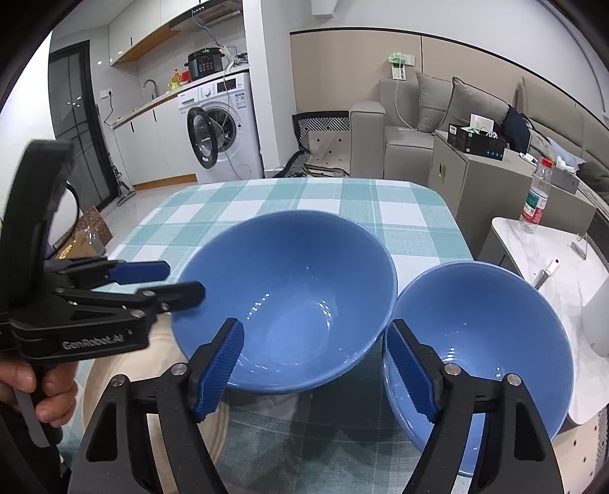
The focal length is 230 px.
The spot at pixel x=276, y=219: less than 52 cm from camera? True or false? True.
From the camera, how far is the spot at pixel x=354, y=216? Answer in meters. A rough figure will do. About 0.38 m.
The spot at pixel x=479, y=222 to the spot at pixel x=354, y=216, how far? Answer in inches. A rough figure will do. About 21 in.
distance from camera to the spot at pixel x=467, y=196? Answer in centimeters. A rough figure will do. About 58 cm.
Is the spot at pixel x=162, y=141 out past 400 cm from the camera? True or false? False.
